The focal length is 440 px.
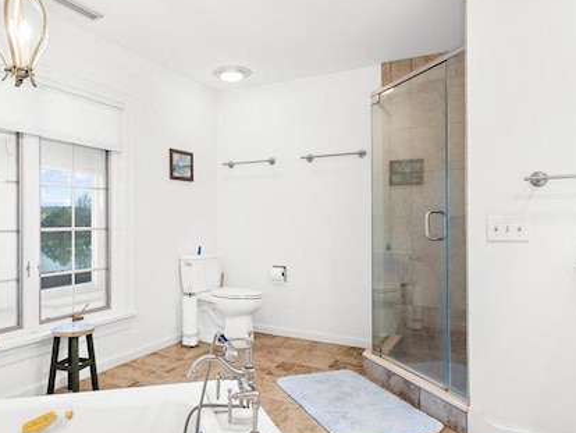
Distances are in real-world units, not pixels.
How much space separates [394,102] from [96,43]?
6.90 ft

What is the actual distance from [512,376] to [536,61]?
1.47 meters

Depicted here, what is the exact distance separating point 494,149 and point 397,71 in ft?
5.73

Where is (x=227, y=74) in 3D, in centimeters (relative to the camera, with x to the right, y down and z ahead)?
(-54, -123, 377)

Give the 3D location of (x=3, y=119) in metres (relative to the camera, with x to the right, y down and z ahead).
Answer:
(-1.61, -0.56, 2.29)

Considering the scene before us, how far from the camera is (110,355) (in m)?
2.96

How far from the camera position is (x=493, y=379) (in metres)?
2.25

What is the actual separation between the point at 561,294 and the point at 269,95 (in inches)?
114

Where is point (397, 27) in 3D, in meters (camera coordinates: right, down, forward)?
(0.72, -1.29, 3.14)

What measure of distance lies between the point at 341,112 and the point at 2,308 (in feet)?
9.92

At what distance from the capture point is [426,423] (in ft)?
7.79

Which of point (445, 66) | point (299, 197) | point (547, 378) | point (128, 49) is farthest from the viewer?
point (299, 197)

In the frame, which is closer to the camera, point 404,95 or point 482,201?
point 482,201

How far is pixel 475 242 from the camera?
7.52 feet

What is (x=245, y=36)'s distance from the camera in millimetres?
3143

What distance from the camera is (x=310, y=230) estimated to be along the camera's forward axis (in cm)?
402

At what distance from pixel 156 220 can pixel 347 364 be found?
1857 millimetres

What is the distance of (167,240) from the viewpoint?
3.60 meters

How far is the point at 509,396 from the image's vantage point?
7.28 feet

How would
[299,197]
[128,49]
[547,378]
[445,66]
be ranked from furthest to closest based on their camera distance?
[299,197] → [128,49] → [445,66] → [547,378]

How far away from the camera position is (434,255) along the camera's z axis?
9.48ft

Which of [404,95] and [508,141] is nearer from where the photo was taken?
[508,141]

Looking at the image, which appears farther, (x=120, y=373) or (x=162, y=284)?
(x=162, y=284)
